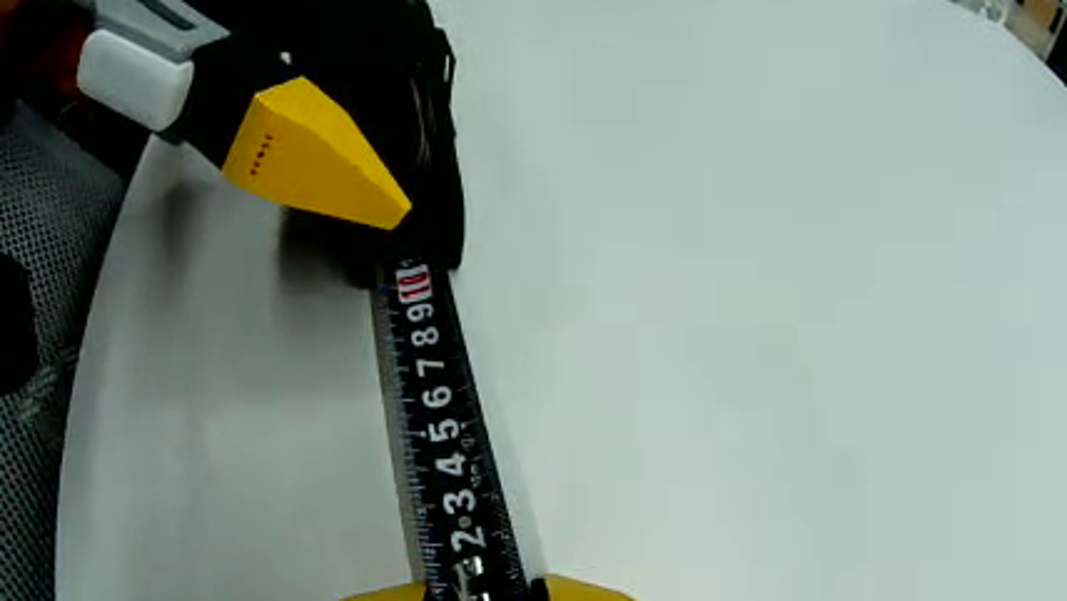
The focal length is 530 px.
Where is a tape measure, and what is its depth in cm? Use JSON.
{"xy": [454, 502], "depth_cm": 11.8}
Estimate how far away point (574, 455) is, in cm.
14.2
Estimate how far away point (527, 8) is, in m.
0.289
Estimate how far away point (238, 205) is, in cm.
20.0
